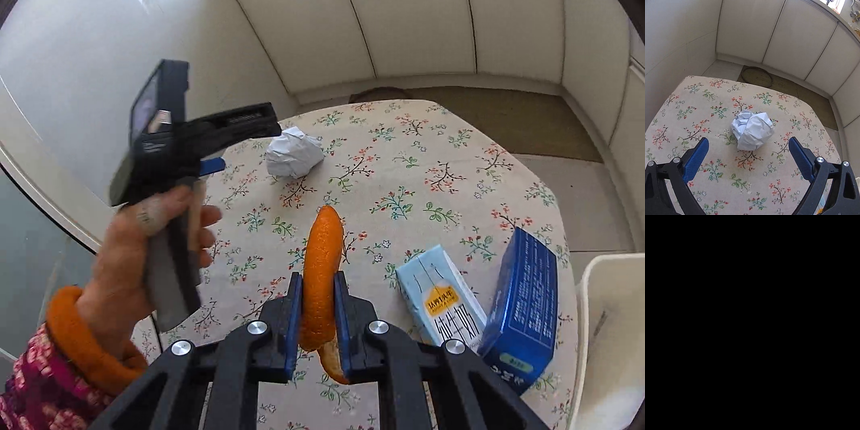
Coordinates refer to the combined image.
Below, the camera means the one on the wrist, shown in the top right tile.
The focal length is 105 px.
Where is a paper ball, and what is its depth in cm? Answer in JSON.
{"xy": [753, 131], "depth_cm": 15.8}
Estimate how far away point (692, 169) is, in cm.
6.6
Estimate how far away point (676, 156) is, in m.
0.158
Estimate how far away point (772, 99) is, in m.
0.286
